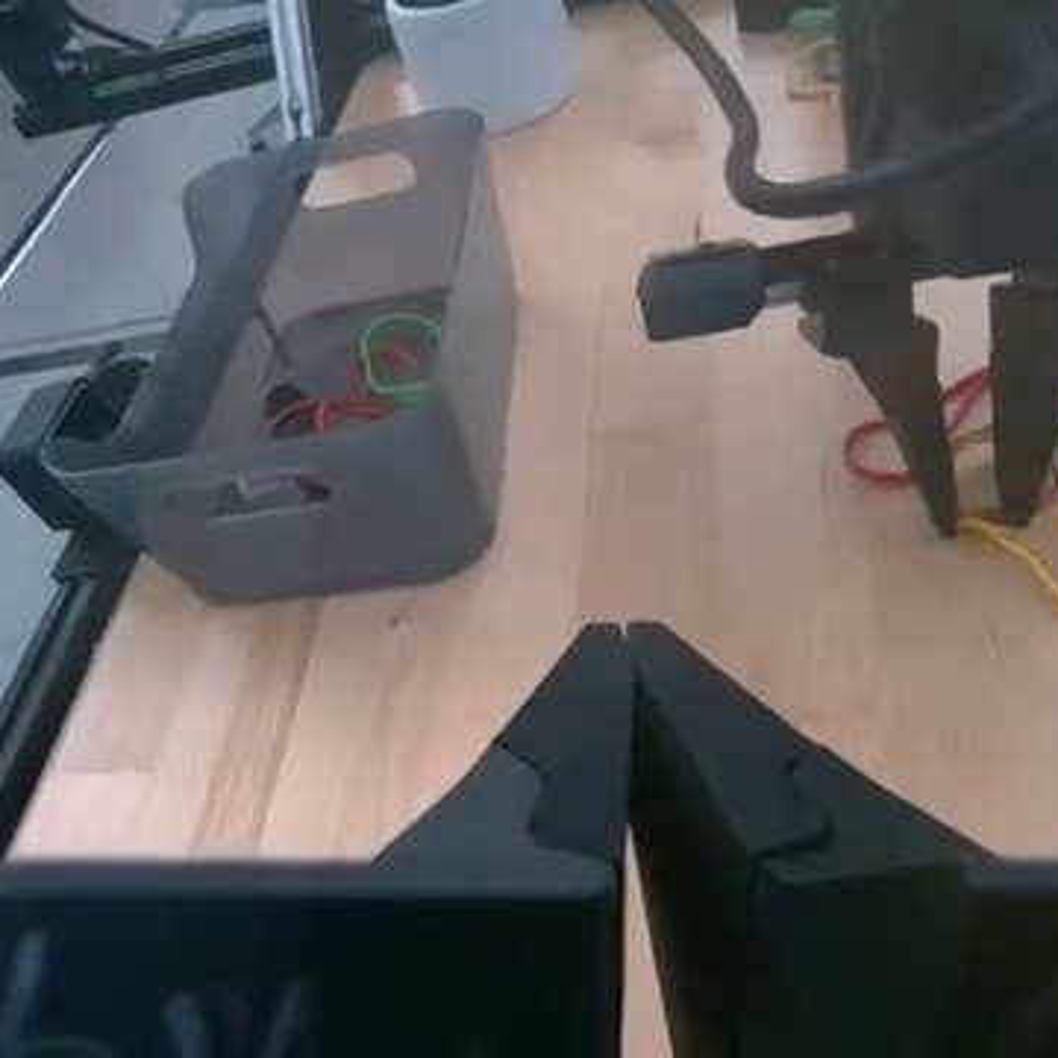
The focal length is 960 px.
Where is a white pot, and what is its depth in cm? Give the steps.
Pixel: (486, 48)
Opposite edges: (404, 66), (574, 66)
Span in the image = 574 - 404 = 170 px
Physical span: about 9.6 cm
Depth = focal length * physical span / span in the image = 960 * 9.6 / 170 = 54.2 cm
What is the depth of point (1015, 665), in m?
0.259
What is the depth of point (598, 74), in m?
0.565
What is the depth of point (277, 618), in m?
0.344
